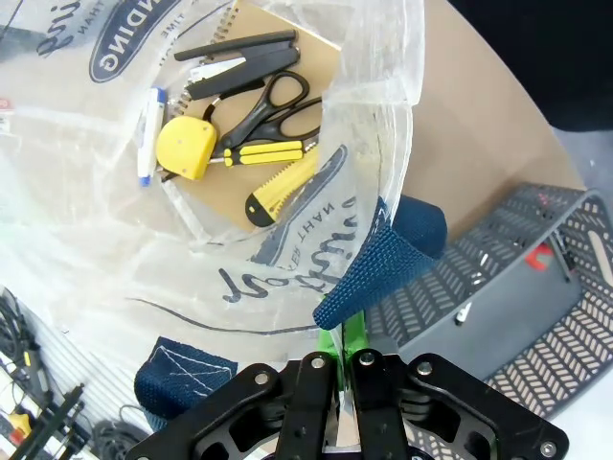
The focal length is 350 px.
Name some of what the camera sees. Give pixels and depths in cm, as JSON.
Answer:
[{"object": "spiral notebook", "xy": [315, 67], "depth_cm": 33.7}]

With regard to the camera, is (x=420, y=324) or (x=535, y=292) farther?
(x=535, y=292)

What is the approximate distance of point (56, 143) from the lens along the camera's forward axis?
14.29 inches

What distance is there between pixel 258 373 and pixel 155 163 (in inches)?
12.71

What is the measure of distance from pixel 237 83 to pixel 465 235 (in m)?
0.297

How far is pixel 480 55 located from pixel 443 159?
133 millimetres

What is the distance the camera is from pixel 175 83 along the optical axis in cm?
34.6

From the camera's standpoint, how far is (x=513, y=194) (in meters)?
0.351

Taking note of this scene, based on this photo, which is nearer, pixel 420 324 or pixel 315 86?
pixel 420 324

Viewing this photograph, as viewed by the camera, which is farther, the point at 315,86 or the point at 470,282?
the point at 315,86

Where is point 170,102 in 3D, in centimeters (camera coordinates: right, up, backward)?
(-15.4, 15.2, -35.0)

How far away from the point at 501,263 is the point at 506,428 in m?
0.209

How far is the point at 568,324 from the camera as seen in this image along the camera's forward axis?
37.7 cm

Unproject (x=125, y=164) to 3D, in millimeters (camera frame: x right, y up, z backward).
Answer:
(-216, 87, -370)

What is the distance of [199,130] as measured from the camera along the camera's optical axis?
0.330m

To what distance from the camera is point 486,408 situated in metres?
0.077

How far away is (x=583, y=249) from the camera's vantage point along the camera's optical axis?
0.323 meters

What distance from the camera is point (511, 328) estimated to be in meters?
0.404
